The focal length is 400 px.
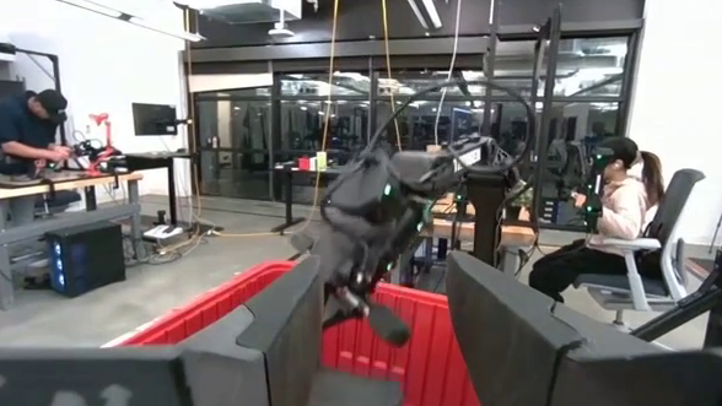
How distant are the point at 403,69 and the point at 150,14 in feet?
9.942

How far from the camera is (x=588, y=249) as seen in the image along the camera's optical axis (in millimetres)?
2196

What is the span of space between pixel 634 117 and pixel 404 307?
4607mm

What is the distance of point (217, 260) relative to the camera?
3750 mm

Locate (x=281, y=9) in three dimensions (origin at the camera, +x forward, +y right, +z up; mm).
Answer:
(4385, -885, 2161)

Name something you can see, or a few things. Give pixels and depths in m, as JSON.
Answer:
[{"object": "bin", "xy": [430, 346], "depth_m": 0.663}]

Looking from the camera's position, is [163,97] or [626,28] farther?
[163,97]

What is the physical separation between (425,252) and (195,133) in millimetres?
3961

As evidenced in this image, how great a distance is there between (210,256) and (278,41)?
114.24 inches

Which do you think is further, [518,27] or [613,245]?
[518,27]

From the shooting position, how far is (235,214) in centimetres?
542.0

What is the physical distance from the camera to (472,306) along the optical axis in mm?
88

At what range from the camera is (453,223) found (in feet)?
6.532

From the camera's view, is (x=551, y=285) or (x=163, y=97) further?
(x=163, y=97)

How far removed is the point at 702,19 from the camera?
383.3cm

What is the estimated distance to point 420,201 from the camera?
472 millimetres

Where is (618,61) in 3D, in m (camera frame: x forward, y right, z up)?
(4.395, 2.831, 1.557)

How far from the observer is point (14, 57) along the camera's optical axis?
3.651m
